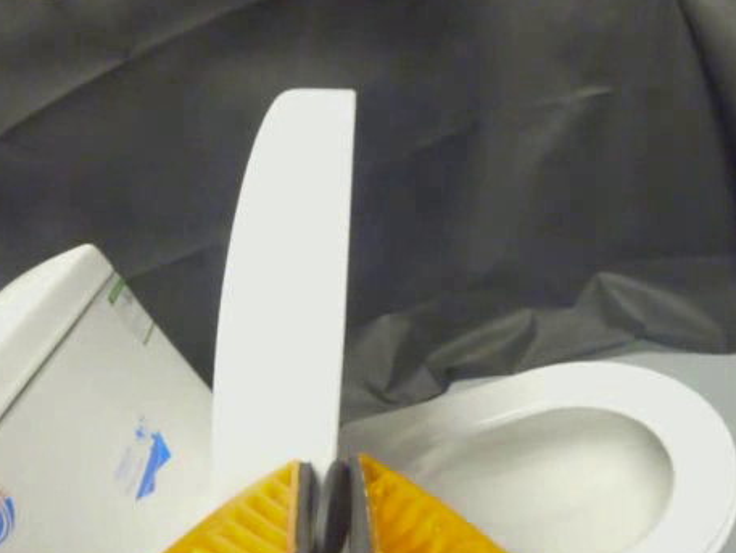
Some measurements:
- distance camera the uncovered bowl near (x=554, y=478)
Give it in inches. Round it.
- 19 inches.
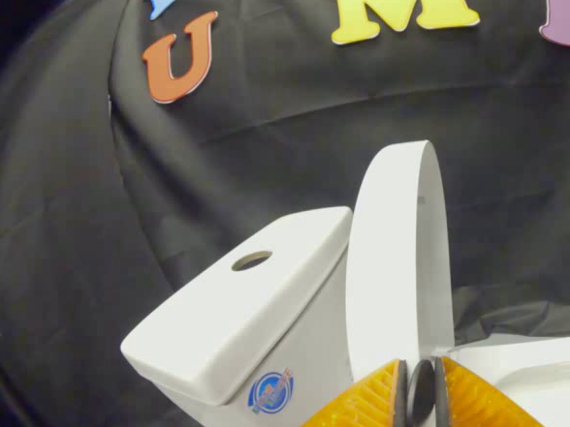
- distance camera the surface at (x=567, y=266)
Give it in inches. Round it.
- 27 inches.
